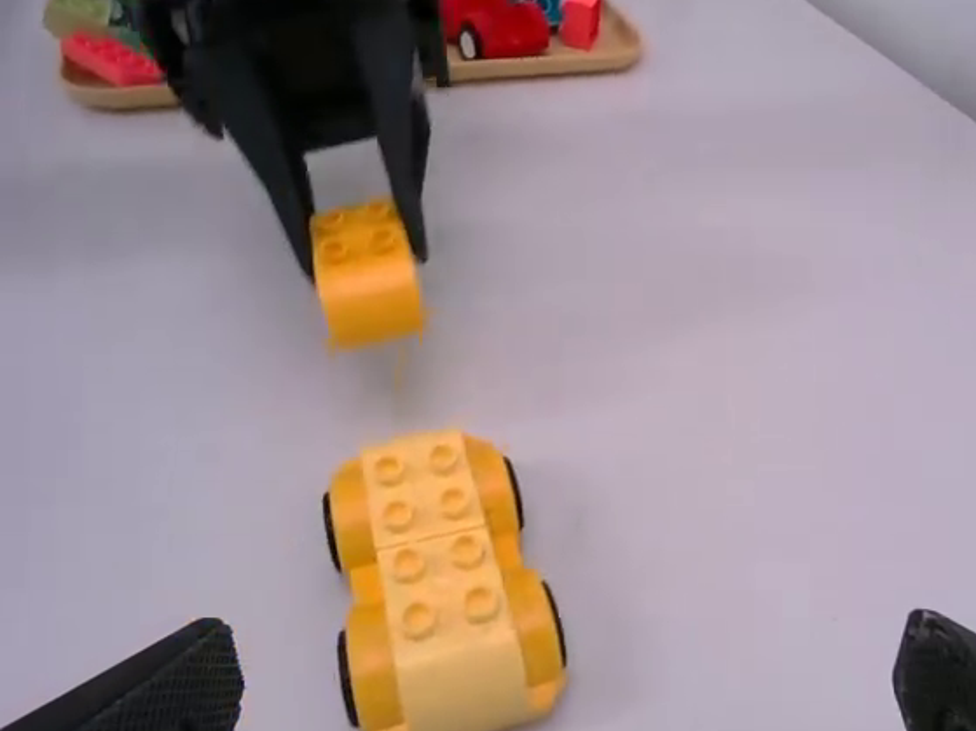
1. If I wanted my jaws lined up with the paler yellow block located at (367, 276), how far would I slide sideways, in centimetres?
left: 6.3
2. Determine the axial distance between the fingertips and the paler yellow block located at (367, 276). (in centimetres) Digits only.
14.4
